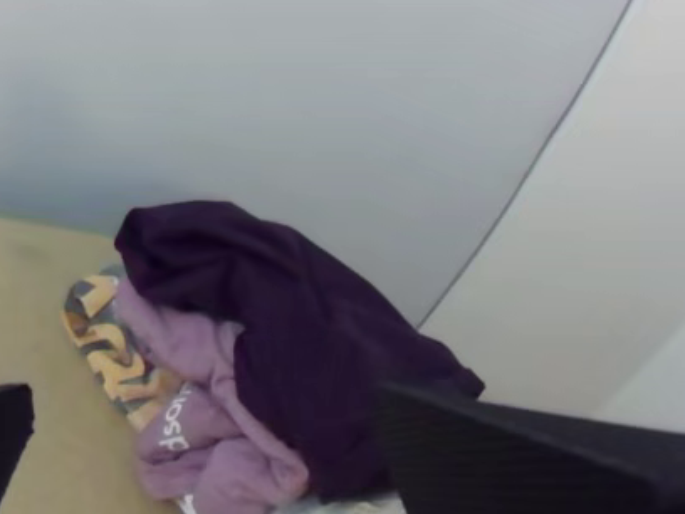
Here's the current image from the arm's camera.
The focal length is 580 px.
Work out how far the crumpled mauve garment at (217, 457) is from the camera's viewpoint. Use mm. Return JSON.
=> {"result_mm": 329}
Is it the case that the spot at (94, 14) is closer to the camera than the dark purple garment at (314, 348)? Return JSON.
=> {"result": false}
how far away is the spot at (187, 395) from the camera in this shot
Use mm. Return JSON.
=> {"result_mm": 352}
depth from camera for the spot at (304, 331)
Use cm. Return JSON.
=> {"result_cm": 33.1}
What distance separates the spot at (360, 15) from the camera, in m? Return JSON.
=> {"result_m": 0.534}
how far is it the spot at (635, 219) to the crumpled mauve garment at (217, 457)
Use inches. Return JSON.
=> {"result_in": 35.2}
